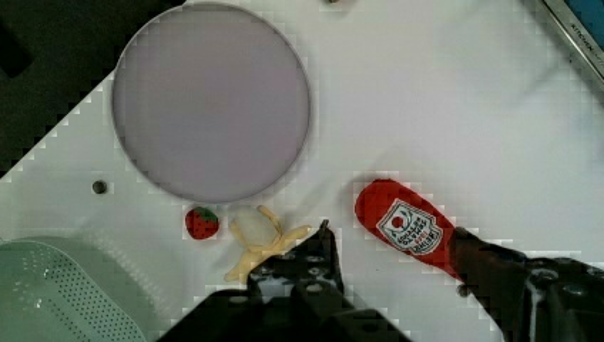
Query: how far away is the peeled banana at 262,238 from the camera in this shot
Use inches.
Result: 21.6 inches.
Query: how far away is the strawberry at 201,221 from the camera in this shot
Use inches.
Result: 21.7 inches.
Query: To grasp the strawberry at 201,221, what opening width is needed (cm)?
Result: 4.4 centimeters.
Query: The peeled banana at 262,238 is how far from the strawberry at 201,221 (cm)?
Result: 8.0 centimeters.
